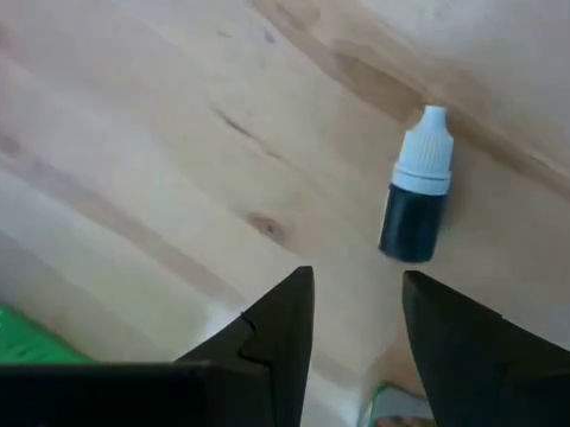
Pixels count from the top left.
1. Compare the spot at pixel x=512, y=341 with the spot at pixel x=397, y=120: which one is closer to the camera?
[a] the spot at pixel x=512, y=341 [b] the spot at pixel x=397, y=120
[a] the spot at pixel x=512, y=341
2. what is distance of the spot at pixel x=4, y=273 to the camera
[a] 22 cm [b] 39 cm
[a] 22 cm
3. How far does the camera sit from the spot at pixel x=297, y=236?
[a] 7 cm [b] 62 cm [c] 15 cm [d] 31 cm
[c] 15 cm
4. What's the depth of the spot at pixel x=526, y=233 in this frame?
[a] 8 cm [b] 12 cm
[b] 12 cm
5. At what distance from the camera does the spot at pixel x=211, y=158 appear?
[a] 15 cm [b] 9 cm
[a] 15 cm
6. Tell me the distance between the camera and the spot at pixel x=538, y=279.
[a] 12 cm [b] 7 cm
[a] 12 cm
